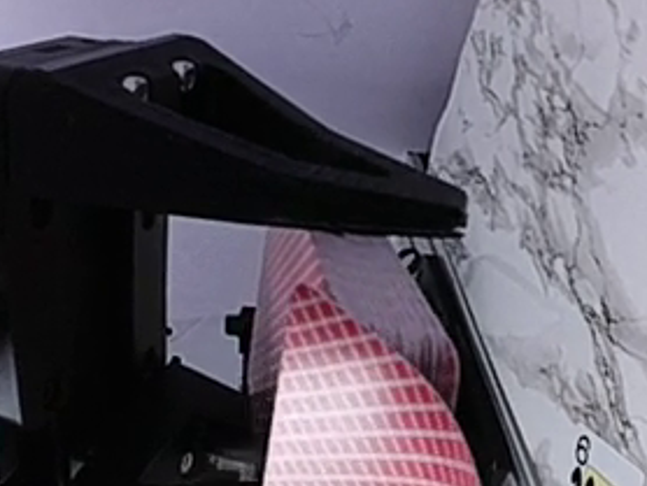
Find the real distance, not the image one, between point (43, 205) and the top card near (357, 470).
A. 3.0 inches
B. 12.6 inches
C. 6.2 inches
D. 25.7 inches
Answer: A.
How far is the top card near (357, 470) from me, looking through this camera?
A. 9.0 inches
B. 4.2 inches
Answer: B.
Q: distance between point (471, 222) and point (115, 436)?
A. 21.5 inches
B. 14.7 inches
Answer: B.
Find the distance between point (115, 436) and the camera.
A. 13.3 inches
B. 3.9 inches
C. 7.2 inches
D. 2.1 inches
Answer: C.
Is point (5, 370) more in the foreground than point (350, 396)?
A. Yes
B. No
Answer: B.
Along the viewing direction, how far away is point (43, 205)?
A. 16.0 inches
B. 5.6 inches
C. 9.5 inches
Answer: B.
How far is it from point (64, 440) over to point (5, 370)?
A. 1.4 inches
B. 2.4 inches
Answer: A.
